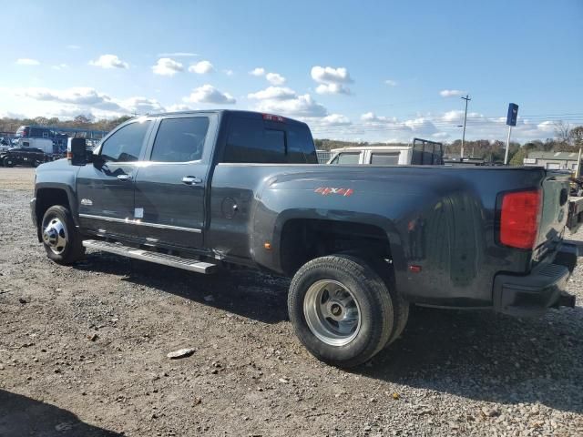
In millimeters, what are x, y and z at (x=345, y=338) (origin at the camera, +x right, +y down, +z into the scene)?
(417, 921, 3660)

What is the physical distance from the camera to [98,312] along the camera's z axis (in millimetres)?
4719

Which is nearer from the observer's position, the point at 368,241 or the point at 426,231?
the point at 426,231

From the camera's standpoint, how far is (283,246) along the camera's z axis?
404 centimetres

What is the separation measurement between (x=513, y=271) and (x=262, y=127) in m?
3.09

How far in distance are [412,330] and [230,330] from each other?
5.53 ft

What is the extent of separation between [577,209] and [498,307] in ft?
6.68

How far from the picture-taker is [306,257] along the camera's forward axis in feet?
14.0

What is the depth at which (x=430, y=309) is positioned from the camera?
5.02 m

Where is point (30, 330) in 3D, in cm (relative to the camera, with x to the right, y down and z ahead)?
(-232, 99, 422)

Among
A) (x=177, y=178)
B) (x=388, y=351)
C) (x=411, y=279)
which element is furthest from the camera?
(x=177, y=178)

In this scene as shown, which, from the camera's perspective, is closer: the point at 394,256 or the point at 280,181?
the point at 394,256

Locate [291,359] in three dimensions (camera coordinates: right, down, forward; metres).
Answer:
(0.00, 1.12, 3.80)

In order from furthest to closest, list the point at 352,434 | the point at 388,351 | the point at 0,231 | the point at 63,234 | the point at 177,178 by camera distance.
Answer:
the point at 0,231 → the point at 63,234 → the point at 177,178 → the point at 388,351 → the point at 352,434

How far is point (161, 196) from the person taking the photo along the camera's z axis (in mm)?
4973

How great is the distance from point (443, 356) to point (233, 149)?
8.98 feet

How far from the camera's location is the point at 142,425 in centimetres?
282

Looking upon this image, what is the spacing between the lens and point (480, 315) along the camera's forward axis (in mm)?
4812

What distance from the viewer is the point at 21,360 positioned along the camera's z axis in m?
3.63

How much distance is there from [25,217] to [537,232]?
1111 cm

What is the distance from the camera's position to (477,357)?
385cm

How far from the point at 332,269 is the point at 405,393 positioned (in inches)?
39.2

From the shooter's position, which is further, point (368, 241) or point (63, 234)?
point (63, 234)
